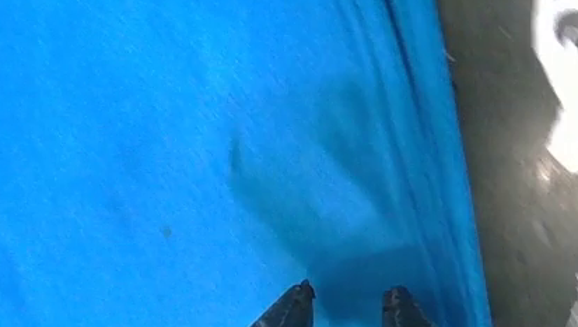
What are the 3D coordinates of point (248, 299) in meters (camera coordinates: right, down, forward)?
(-0.011, 0.037, 0.162)

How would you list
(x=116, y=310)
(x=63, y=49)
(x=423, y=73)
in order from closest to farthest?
(x=423, y=73)
(x=63, y=49)
(x=116, y=310)

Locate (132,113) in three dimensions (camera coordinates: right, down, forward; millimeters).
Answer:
(-36, -11, 152)

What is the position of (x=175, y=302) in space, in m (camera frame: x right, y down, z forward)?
(-0.031, 0.038, 0.169)

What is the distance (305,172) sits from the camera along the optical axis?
146 millimetres

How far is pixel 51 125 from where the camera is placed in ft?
0.521

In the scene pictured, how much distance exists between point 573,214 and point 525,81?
0.034 m

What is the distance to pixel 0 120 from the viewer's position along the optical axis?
0.532 feet

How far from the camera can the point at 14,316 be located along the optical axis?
18.6cm

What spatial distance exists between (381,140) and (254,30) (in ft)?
0.121

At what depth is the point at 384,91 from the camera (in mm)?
135

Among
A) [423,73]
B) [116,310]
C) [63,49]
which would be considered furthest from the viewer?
[116,310]

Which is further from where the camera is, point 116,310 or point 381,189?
point 116,310

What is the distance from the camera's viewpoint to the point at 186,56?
0.471 ft

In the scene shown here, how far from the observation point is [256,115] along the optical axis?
14.4 cm

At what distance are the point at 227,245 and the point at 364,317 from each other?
40mm

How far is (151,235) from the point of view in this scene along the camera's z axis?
6.41 inches

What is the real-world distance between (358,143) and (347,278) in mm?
36

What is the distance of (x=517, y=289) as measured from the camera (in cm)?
14.3

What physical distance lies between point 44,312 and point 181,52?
91 millimetres

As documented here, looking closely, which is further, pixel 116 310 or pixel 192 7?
pixel 116 310

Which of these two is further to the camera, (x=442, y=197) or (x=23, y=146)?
(x=23, y=146)

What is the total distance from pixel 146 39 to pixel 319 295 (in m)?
0.074
